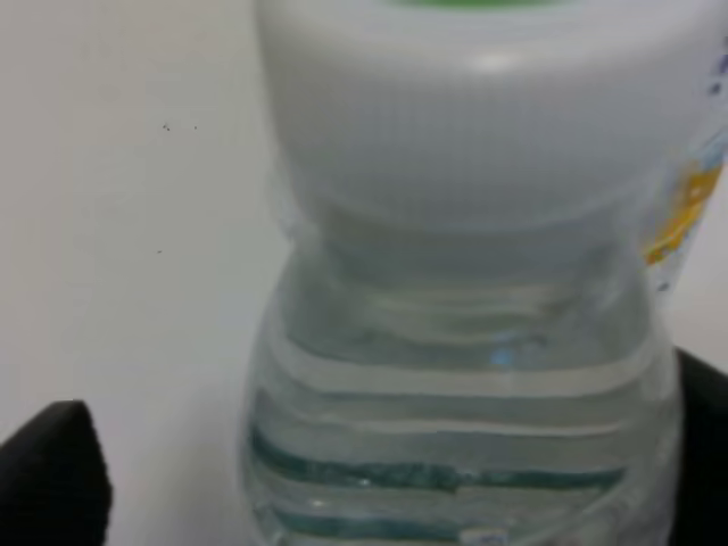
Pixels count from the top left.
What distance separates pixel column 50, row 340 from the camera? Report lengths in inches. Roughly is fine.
About 9 inches.
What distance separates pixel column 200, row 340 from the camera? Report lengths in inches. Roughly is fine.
About 9 inches.
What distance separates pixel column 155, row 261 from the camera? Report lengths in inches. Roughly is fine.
About 10 inches.
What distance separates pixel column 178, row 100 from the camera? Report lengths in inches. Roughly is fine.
About 14 inches.
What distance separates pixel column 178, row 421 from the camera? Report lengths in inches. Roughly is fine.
About 8 inches.
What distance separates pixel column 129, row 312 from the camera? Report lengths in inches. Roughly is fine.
About 9 inches.
